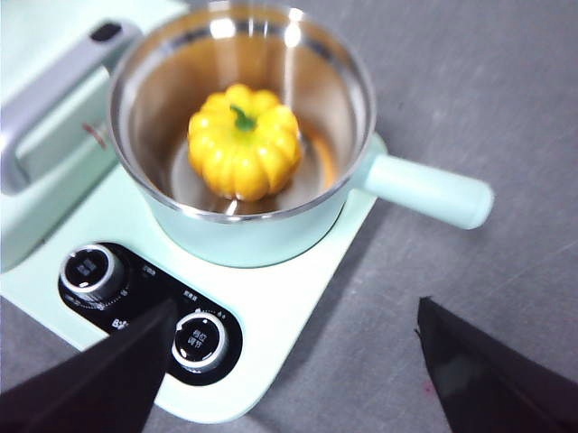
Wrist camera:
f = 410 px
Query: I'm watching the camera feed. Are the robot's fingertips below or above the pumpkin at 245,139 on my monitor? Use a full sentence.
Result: In the picture, the robot's fingertips are below the pumpkin at 245,139.
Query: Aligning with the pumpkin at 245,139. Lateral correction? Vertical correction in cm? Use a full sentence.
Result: To center the pumpkin at 245,139 on the tool axis, the gripper moves 3 cm left and 2 cm up.
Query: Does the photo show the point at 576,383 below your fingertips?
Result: Yes.
